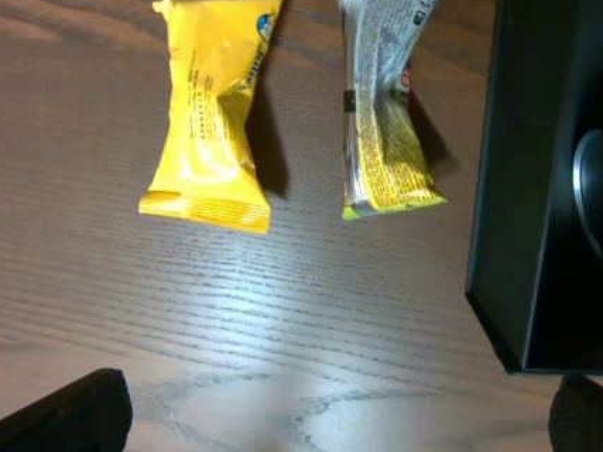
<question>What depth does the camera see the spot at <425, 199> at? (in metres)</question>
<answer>0.211</answer>
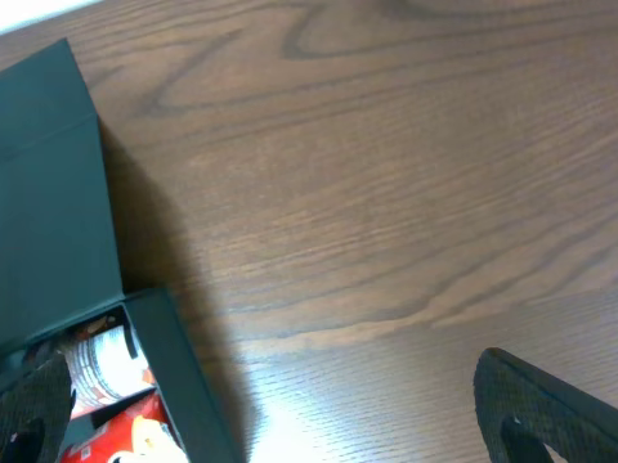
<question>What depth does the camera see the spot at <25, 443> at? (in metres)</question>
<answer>0.080</answer>
